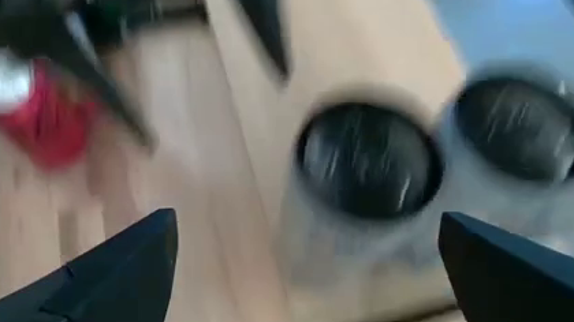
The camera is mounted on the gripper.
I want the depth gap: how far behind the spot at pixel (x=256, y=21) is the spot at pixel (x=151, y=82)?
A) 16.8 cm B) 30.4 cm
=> B
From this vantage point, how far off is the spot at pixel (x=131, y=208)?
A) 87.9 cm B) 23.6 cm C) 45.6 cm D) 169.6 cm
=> C
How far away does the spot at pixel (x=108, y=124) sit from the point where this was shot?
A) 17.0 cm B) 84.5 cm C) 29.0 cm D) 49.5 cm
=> D
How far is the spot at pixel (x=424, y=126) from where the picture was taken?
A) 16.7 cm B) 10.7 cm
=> A
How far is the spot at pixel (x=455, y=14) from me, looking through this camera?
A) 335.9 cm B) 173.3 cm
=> B
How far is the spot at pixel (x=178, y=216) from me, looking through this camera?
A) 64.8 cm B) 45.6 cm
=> B
